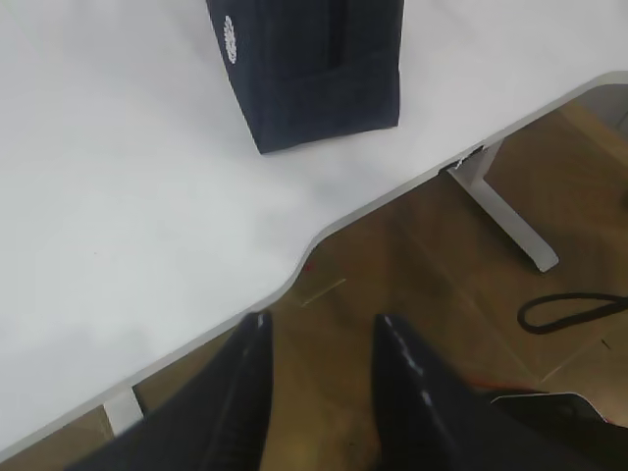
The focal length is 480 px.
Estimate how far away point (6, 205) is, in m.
0.374
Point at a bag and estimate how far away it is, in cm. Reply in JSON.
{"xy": [312, 64], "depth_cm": 32.0}
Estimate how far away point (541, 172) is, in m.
1.285
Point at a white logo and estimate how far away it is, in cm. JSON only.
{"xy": [230, 33], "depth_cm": 35.6}
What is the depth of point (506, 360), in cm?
105.1
